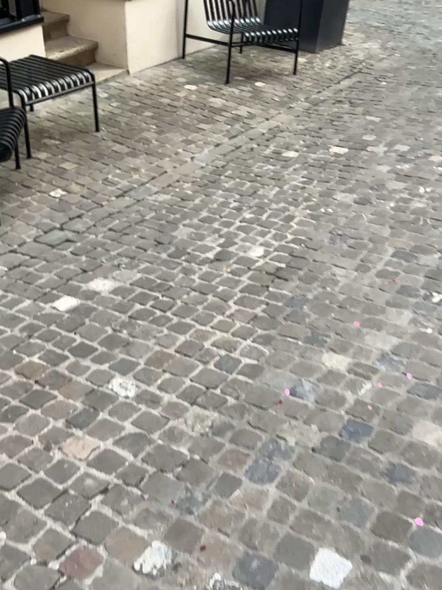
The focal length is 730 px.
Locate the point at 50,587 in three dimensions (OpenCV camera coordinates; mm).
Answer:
(-411, 701, 1745)

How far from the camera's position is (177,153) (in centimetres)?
453

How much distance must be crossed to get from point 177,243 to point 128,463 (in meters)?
1.51

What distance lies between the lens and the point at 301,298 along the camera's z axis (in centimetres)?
297

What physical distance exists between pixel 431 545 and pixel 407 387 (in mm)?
678

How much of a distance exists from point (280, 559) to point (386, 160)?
312 centimetres

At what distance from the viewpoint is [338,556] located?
5.95ft

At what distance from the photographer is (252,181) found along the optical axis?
13.6 ft

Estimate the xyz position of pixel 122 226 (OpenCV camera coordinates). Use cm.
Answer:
(-48, -34, 362)

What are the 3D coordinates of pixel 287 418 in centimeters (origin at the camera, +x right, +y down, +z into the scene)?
(21, 39, 230)

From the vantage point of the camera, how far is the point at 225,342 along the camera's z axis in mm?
2684

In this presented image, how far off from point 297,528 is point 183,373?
2.55 feet

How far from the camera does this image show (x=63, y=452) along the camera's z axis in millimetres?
2172

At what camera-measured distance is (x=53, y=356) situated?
2620 mm

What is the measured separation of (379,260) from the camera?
10.7ft

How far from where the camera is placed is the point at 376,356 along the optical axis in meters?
2.58

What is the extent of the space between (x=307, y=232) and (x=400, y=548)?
1.95 m
